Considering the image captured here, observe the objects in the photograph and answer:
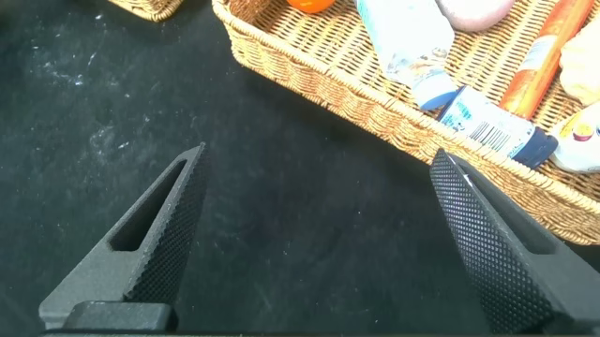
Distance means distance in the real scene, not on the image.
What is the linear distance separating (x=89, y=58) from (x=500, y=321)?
0.435 m

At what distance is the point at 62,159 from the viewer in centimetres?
31.7

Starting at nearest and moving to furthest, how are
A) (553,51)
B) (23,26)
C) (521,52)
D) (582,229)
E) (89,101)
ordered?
(582,229)
(553,51)
(521,52)
(89,101)
(23,26)

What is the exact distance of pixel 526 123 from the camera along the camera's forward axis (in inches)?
9.23

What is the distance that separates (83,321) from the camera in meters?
0.064

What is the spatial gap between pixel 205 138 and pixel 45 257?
0.624 ft

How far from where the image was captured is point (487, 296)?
83 mm

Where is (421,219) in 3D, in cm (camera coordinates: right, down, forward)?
(11.1, 4.3, 27.2)

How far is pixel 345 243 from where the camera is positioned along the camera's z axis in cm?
27.2

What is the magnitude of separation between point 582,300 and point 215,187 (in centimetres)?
27.2

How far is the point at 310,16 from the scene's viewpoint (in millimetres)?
336

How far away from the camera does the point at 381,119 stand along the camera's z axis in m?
0.265

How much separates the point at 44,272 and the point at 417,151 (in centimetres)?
36.7

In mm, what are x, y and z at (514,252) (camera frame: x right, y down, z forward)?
(53, 20, 74)

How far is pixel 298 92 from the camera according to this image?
0.313 m

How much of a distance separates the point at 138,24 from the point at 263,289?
334 mm

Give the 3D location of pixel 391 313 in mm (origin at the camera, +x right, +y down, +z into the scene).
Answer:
(78, 119, 253)

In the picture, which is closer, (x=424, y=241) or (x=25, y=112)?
(x=424, y=241)

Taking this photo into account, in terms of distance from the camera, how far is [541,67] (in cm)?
26.9

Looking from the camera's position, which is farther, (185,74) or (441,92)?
(185,74)

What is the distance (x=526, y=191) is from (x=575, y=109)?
12.3 centimetres

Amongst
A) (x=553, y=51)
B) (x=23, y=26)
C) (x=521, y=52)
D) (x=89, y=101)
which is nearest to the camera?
(x=553, y=51)

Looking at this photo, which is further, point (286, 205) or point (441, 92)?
point (286, 205)
